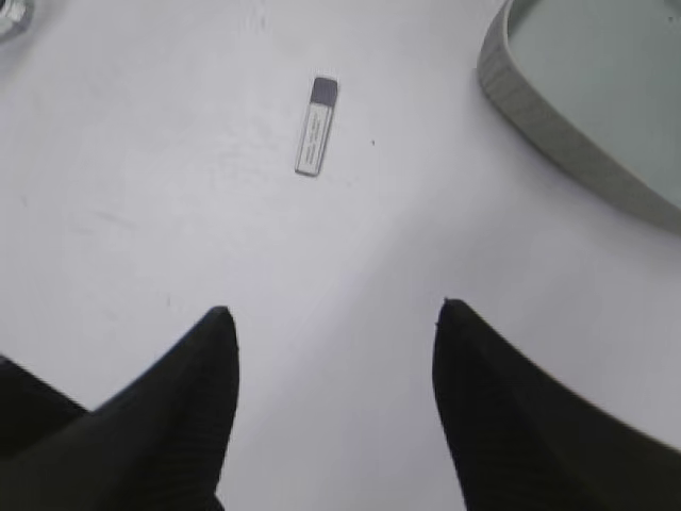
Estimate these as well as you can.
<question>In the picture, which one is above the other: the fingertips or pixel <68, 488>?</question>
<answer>the fingertips</answer>
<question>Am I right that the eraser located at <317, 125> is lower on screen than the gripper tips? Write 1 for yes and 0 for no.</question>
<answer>0</answer>
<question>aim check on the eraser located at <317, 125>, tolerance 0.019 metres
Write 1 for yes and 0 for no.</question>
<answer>1</answer>
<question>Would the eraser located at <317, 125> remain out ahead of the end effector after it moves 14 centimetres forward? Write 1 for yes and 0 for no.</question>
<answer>1</answer>
